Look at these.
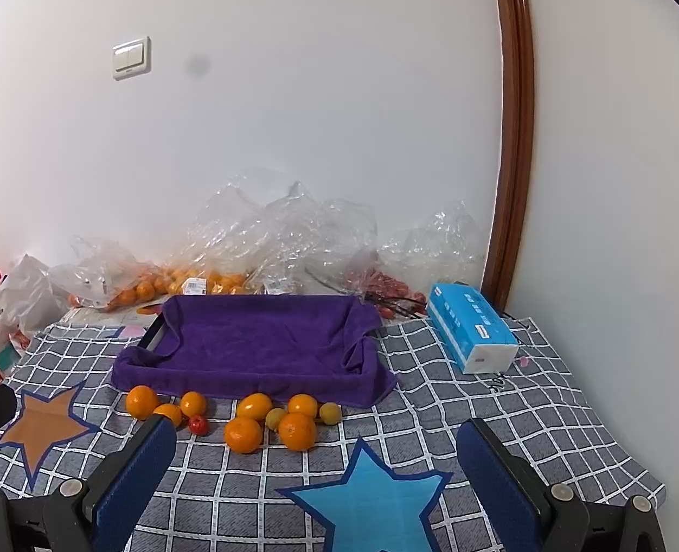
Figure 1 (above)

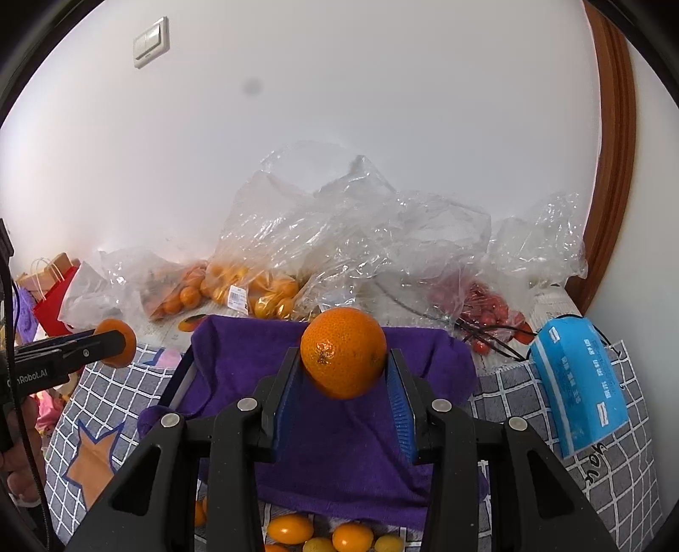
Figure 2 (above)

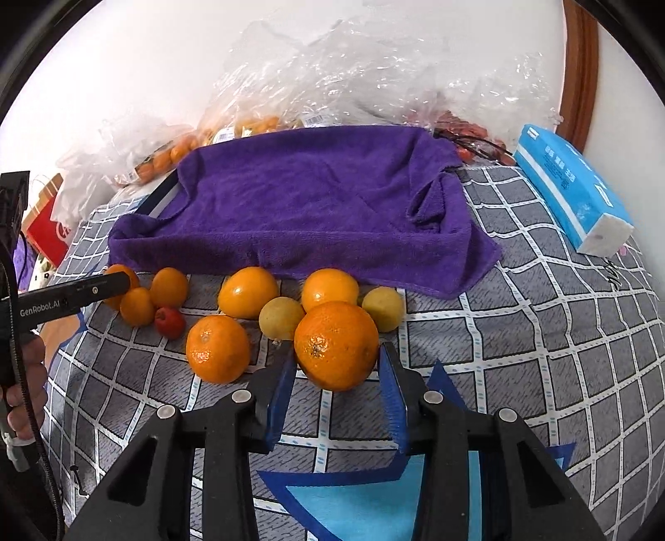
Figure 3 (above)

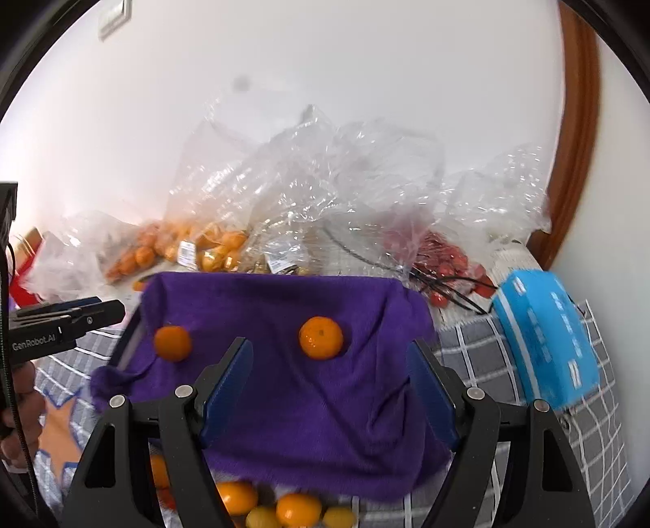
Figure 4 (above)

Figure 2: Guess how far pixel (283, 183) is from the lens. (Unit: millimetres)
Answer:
287
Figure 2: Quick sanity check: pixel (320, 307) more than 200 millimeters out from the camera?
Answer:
Yes.
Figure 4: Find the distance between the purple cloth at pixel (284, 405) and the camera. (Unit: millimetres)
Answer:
203
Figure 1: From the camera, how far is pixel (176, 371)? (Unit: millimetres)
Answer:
363
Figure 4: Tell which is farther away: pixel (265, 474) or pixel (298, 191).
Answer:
pixel (298, 191)
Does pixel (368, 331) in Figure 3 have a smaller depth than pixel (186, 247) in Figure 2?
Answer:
Yes.
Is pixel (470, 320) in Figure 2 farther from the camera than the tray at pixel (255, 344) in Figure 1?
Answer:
No.
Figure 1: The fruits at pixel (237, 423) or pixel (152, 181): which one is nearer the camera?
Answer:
fruits at pixel (237, 423)
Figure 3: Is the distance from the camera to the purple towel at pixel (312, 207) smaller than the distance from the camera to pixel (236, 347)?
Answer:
No.
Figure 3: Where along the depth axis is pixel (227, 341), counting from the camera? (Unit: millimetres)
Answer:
127
